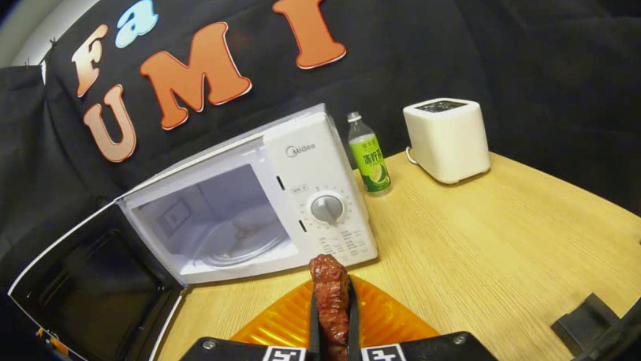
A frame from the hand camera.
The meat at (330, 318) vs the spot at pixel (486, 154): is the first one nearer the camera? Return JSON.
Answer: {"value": true}
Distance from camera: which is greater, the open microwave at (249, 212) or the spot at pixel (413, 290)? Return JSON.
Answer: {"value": "open microwave at (249, 212)"}
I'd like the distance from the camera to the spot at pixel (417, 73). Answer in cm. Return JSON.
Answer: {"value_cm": 67.6}
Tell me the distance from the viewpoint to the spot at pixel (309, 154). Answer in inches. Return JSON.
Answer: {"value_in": 11.1}
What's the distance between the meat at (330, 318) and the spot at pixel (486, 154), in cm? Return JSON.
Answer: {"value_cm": 47.0}
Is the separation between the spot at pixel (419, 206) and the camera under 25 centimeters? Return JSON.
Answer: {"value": false}
